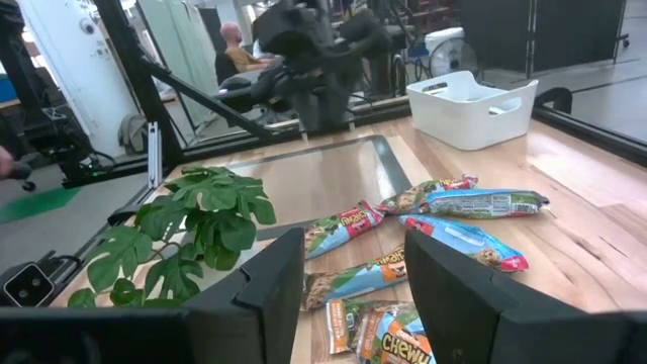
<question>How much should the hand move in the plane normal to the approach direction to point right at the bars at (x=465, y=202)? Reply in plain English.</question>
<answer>The in-plane displacement from the gripper axis to the bars at (x=465, y=202) amounts to 141 millimetres to the right and 87 millimetres down.</answer>
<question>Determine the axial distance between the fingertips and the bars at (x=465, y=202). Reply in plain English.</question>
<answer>The forward offset of the bars at (x=465, y=202) from the gripper's fingertips along the gripper's pointing direction is 229 millimetres.</answer>
